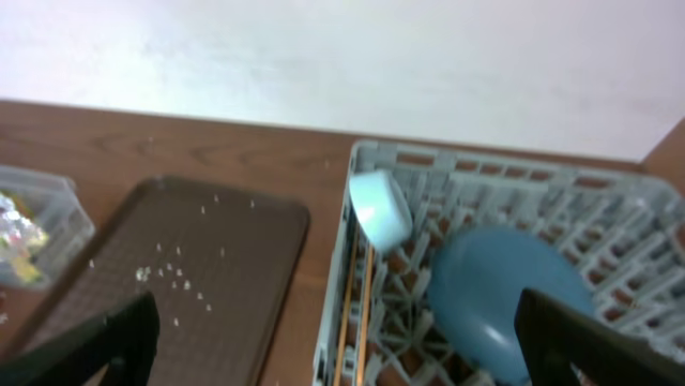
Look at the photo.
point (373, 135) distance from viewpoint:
72 centimeters
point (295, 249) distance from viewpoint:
53 centimeters
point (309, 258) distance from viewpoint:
52 centimeters
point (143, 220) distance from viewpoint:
55 centimeters
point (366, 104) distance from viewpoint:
67 centimeters
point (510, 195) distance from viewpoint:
57 centimeters
